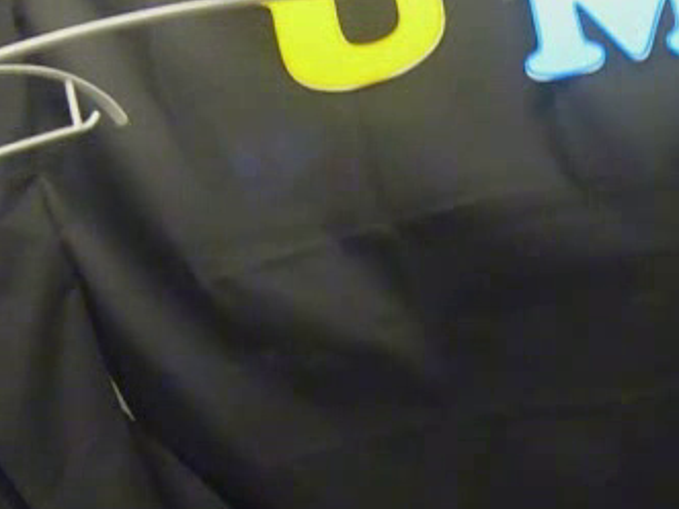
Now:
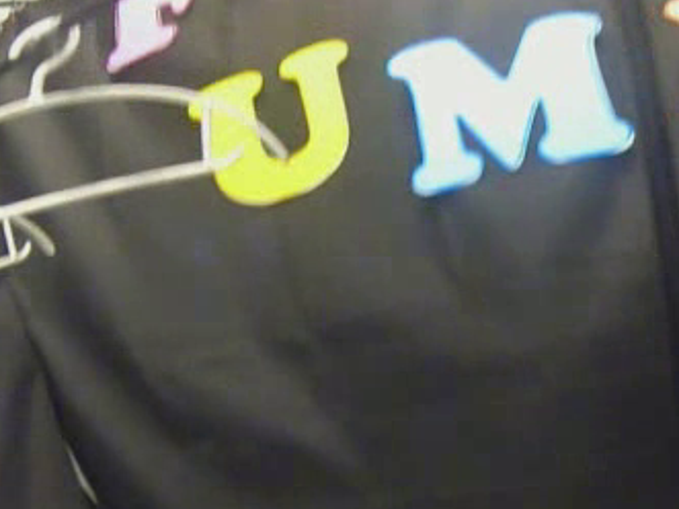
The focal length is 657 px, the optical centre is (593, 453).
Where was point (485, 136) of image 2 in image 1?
[607, 25]
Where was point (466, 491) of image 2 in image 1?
[567, 405]
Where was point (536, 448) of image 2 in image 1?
[646, 359]
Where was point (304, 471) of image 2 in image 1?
[386, 383]
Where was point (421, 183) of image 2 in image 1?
[535, 68]
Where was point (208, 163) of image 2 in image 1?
[277, 47]
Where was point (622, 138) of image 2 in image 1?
out of view
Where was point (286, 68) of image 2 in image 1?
out of view
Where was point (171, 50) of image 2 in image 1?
out of view
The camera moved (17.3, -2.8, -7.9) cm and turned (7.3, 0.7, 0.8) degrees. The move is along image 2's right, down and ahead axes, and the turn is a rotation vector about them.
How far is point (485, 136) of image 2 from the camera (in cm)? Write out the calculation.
Match in image 1: (607, 25)
Lens distortion: too large to triangulate
Estimated depth ≈ 93.0 cm
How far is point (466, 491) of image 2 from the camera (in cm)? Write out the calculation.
Match in image 1: (567, 405)
Lens distortion: small
Without the rotation = (567, 405) rotated by (-7.3, -0.7, -0.8) degrees = (559, 489)
Shift in x = 559 - 466 = 93 px
Pixels from centre = 559 - 593 = -34 px
Depth = (focal length × move right - pixels from centre × move ahead) / shift = (657 × 17.3 - (-34) × (-7.9)) / 93 = (11366.1 - 268.6) / 93 = 11097.5 / 93 = 119.3 cm
